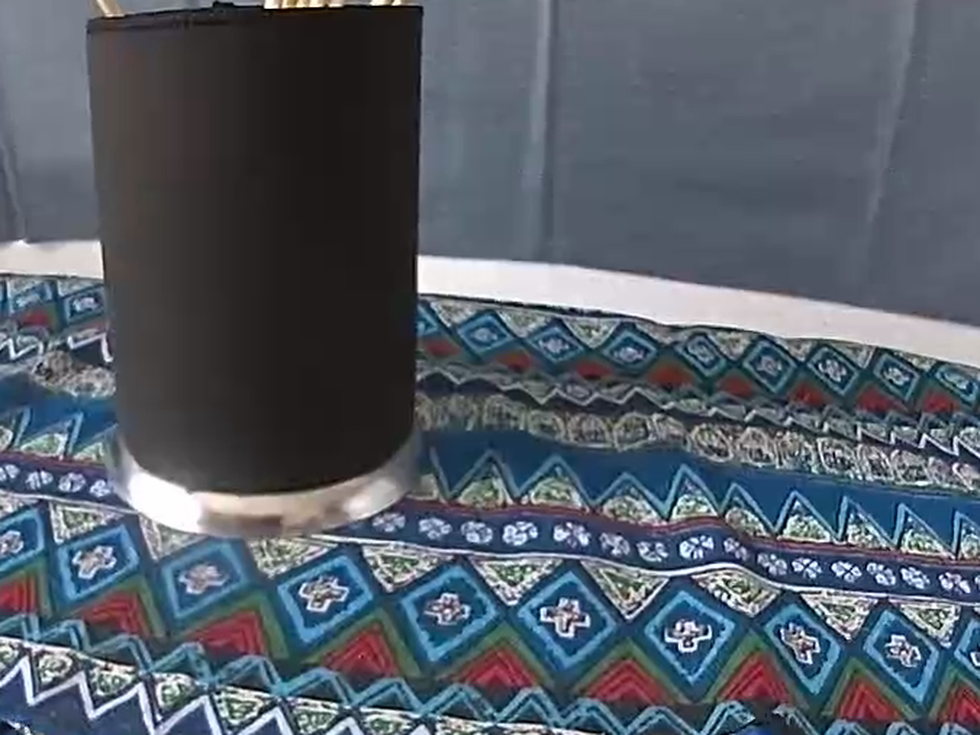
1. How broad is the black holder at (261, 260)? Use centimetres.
It measures about 10.0cm.
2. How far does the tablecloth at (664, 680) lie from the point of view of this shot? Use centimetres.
It's about 23.5cm away.
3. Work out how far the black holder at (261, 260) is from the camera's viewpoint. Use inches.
Depth: 10.0in.
